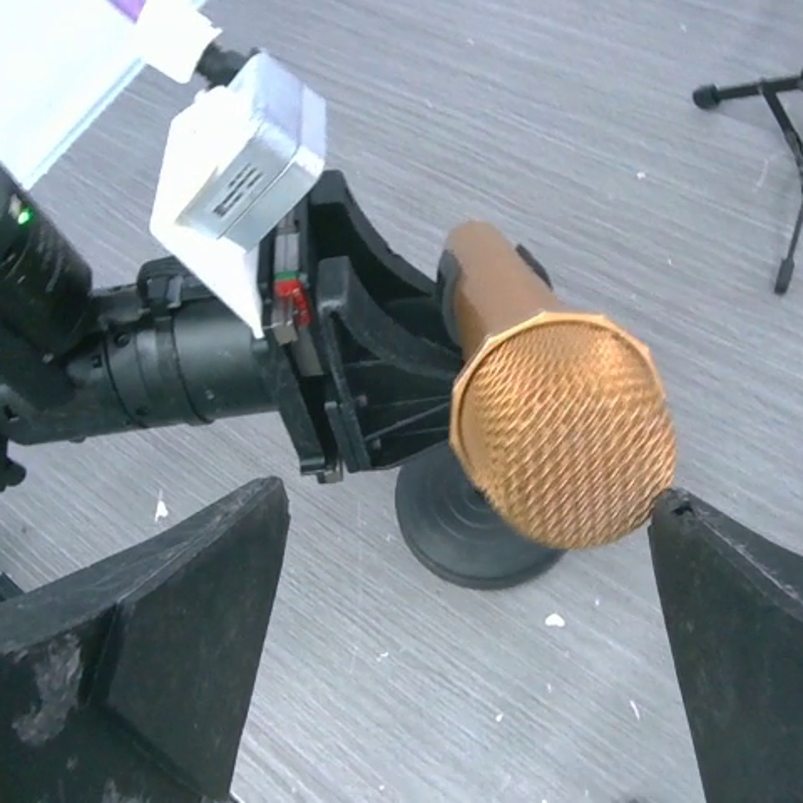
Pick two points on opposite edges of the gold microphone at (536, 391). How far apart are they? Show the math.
True size ≈ 4.6 cm
Edges: (468, 478), (596, 315)
Size in the image = sqrt((596 - 468)^2 + (478 - 315)^2) = 207 px
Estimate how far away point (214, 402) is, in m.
0.26
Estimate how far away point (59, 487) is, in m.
0.52
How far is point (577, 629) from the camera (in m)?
0.42
